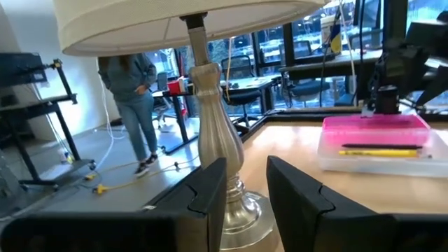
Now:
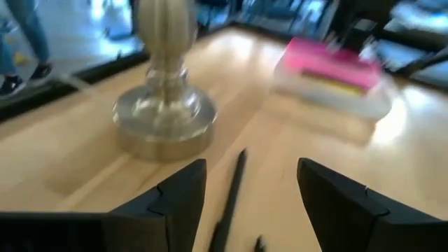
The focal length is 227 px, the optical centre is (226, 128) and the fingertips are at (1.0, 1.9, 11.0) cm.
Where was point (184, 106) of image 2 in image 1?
[248, 211]
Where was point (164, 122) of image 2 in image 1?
[234, 230]
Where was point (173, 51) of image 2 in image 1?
[230, 170]
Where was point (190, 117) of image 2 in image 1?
[255, 219]
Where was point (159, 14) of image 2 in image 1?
[215, 146]
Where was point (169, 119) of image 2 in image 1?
[237, 226]
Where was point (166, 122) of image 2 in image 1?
[235, 230]
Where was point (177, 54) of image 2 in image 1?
[233, 172]
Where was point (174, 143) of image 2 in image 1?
[247, 247]
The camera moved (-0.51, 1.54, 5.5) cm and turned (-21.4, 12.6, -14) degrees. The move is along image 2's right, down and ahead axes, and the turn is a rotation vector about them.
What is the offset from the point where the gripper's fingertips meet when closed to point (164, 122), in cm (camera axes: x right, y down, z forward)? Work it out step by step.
Same point in image 1: (234, 230)
Lens distortion: small, but there's too little parallax to triangulate reliably
Estimated depth ≈ 26.3 cm
Right of the camera = (x - centre x) × depth / focal length = (164 - 226) × 26.3 / 227 = -7.2 cm
Down from the camera = (y - centre y) × depth / focal length = (122 - 128) × 26.3 / 227 = -0.7 cm
Offset = (right, down, depth) - fingertips = (-7.2, -0.7, 26.3) - (1.0, 1.9, 11.0) = (-8.2, -2.6, 15.3) cm
Between the fingers? no
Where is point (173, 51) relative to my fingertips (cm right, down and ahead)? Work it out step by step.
Same point in image 1: (230, 170)
Lens distortion: small
Without the rotation = (230, 170) rotated by (21.4, -12.6, 14) degrees = (179, 78)
Parallax in y = 78 - 51 = 27 px
Pixels from centre = 78 - 128 = -50 px
Depth = (focal length × move down - pixels from centre × move ahead) / parallax = (227 × 1.54 - (-50) × 5.5) / 27 = (349.58 - (-275)) / 27 = 624.58 / 27 = 23.1 cm
Right of the camera = (x - centre x) × depth / focal length = (173 - 226) × 23.1 / 227 = -5.4 cm
Down from the camera = (y - centre y) × depth / focal length = (51 - 128) × 23.1 / 227 = -7.8 cm
Offset = (right, down, depth) - fingertips = (-5.4, -7.8, 23.1) - (1.0, 1.9, 11.0) = (-6.4, -9.7, 12.1) cm
Between the fingers? no
